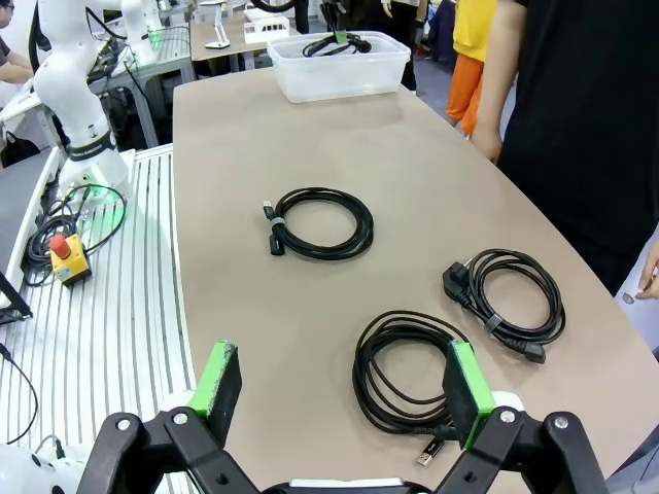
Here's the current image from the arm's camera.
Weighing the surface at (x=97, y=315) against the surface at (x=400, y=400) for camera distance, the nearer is the surface at (x=400, y=400).
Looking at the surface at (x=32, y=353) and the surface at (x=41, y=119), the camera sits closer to the surface at (x=32, y=353).
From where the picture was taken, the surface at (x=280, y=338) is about 43.1 centimetres away.
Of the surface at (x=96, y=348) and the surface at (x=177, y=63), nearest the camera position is the surface at (x=96, y=348).
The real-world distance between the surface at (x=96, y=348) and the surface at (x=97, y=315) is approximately 7.3 centimetres.
